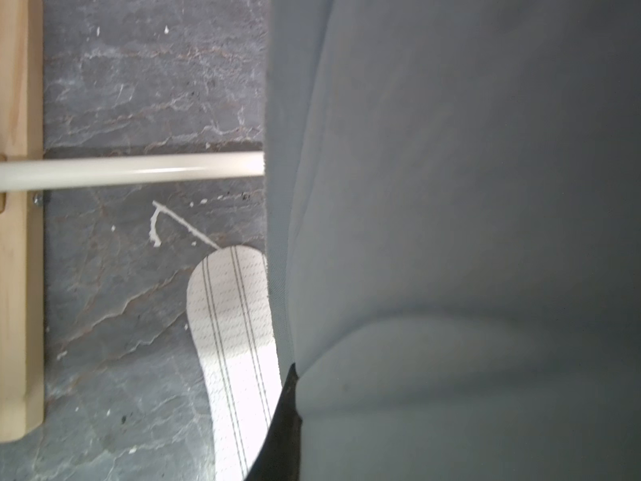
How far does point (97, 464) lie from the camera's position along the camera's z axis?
0.137m

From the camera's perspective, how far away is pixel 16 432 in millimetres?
123

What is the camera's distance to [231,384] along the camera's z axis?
0.155 meters

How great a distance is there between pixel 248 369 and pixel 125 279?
85mm

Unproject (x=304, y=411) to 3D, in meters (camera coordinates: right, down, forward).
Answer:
(-0.004, 0.042, 0.072)

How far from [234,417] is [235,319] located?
50 mm

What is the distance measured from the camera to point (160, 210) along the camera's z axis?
0.159m

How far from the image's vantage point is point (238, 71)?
0.183 metres

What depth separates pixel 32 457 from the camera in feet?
0.429

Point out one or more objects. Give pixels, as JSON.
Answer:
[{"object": "blue-grey insole", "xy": [470, 208]}]

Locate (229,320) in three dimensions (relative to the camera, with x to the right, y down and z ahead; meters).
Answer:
(-0.054, 0.044, 0.159)

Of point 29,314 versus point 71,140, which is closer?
point 29,314

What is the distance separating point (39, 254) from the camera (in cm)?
13.8

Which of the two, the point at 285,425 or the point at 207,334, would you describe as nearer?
the point at 285,425

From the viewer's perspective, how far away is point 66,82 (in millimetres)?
153

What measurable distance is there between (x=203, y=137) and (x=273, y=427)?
6.38 inches

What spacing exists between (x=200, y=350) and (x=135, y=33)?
0.634ft

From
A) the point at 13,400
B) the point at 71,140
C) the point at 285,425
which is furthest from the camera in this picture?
the point at 71,140
